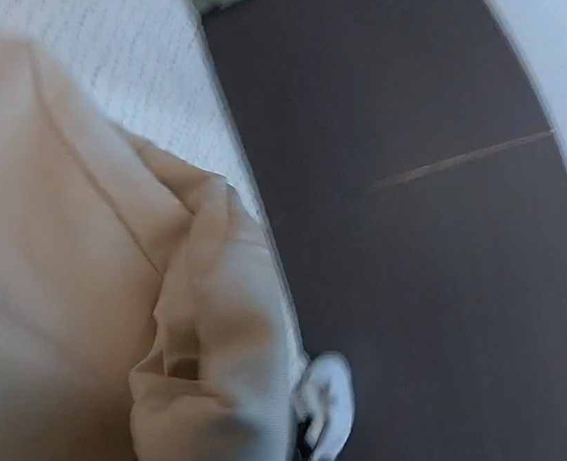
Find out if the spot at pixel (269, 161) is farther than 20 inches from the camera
Yes

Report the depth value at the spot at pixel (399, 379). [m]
1.193 meters.

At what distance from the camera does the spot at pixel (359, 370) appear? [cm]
It's about 123.6 centimeters away.

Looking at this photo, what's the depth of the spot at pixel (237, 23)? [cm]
I'd estimate 141.2 centimeters.

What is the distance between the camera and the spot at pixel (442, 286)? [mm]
I'd say 1169 millimeters.

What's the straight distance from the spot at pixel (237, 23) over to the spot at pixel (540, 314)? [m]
Around 1.349 meters.

